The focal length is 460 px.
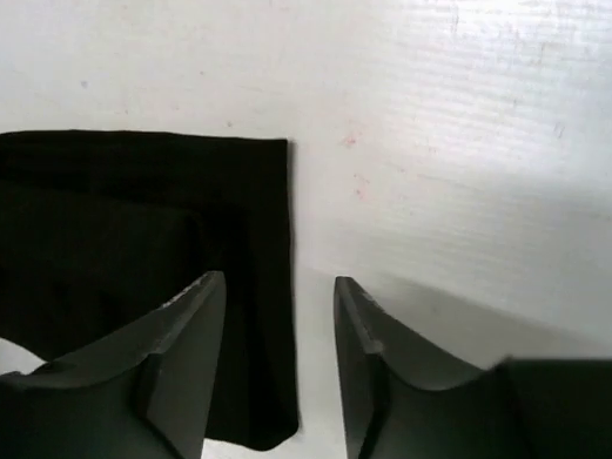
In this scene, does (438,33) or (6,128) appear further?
(6,128)

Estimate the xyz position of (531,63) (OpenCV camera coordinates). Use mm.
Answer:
(76, -56, 156)

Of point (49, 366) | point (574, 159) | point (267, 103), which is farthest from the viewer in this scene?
point (267, 103)

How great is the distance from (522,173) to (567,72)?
1.38 inches

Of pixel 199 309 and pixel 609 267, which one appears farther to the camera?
pixel 609 267

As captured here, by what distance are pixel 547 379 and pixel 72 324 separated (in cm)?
32.7

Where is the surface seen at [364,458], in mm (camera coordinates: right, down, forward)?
(13, 51, 101)

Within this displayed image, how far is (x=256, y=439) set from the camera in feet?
0.80

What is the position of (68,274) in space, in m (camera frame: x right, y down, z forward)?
(-0.140, 0.026, 0.267)

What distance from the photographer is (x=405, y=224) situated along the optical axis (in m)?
0.19

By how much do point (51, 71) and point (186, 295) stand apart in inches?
9.96

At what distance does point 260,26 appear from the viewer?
0.21 meters

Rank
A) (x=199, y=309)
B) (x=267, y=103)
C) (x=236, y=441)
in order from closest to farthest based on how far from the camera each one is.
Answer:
1. (x=199, y=309)
2. (x=267, y=103)
3. (x=236, y=441)

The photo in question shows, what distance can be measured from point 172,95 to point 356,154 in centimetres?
11.3

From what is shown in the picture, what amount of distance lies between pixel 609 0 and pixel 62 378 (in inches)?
6.91

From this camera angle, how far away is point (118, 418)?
0.07 meters

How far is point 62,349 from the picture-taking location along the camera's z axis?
319mm

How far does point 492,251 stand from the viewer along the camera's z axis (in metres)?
0.17

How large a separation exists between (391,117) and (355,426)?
12.0 centimetres

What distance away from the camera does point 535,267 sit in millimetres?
167

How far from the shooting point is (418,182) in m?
0.18

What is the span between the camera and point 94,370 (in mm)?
73

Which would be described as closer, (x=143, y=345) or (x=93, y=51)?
(x=143, y=345)
